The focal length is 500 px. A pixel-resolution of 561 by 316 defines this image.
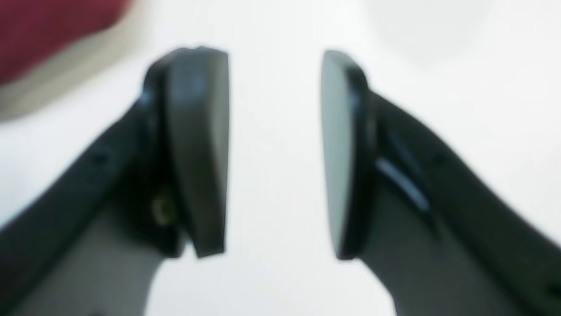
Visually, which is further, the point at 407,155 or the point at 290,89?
the point at 290,89

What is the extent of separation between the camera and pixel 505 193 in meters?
0.257

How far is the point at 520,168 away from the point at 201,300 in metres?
0.176

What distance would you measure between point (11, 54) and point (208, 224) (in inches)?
6.56

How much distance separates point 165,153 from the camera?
9.0 cm

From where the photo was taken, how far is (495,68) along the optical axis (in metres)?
0.281

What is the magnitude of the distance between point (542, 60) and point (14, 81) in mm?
283

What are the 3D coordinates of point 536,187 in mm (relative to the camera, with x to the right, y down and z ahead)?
(134, 15, 263)

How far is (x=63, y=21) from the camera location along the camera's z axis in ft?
0.722

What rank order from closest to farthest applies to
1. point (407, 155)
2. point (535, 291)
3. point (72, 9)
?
point (535, 291)
point (407, 155)
point (72, 9)

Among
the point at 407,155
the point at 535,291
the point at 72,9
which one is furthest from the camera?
the point at 72,9

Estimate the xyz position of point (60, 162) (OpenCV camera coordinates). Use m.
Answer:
(-0.094, 0.002, 0.213)

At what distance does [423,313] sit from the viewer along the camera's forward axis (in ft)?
0.261

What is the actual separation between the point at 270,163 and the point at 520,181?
0.133m

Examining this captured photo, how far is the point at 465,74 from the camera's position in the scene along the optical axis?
0.903ft

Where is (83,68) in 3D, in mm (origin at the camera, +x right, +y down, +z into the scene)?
(-92, -42, 228)

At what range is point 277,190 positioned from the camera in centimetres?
23.1

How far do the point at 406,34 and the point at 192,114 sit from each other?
214 millimetres

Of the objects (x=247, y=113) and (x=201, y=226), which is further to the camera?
(x=247, y=113)

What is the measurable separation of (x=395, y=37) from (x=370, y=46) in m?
0.017

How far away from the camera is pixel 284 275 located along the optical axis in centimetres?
22.0

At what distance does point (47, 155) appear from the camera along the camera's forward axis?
0.212 metres
